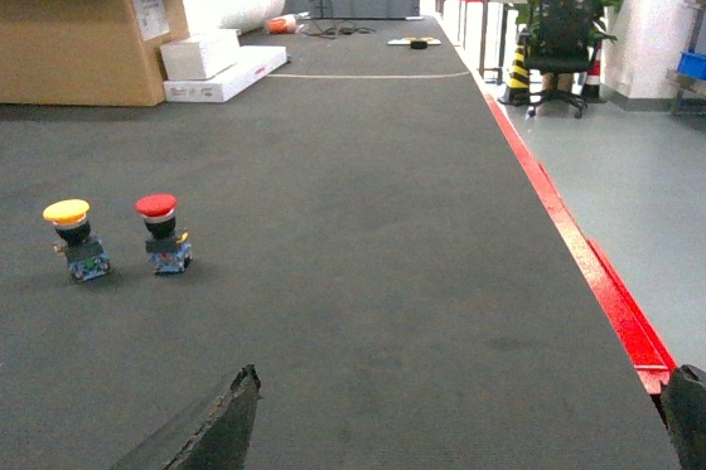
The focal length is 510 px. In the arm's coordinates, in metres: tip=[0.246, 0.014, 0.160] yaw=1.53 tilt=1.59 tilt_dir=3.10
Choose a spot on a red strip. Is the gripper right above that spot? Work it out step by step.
Red strip: pixel (653, 363)
Spot straight below the gripper: below the picture
Error right in the picture: about 0.194 m
Error up in the picture: about 0.261 m
Picture right, in the arm's axes = (cos(yaw), sin(yaw)) = (cos(1.53), sin(1.53)) = (0.041, 0.999)
Picture up, in the arm's axes = (-sin(yaw), cos(yaw)) = (-0.999, 0.041)
Move = error right * picture right + error up * picture up = 0.194 * (0.041, 0.999) + 0.261 * (-0.999, 0.041) = (-0.253, 0.205) m
Target = tip + move = (0.246, 0.014) + (-0.253, 0.205) = (-0.007, 0.219) m
Distance to move = sqrt((-0.253)^2 + 0.205^2) = 0.326 m
Lined up (within 0.02 m)? 0.326 >= 0.02, so no
